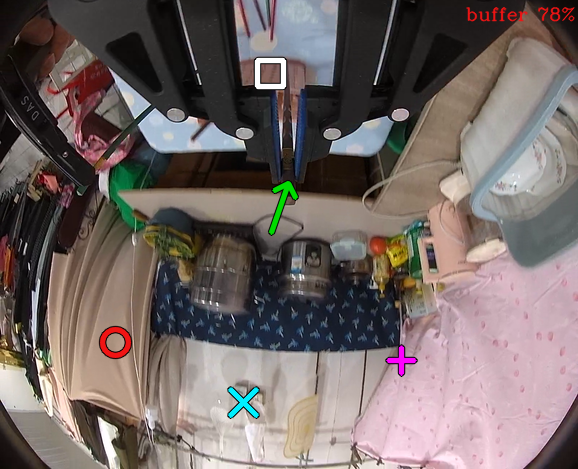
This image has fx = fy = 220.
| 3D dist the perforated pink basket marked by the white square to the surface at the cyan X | 143.0 cm. |
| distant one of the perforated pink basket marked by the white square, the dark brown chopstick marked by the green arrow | The perforated pink basket. |
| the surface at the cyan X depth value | 98.6 cm. |
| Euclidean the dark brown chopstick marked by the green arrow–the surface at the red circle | 139.0 cm. |
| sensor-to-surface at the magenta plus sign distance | 88.6 cm. |
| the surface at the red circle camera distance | 86.3 cm. |
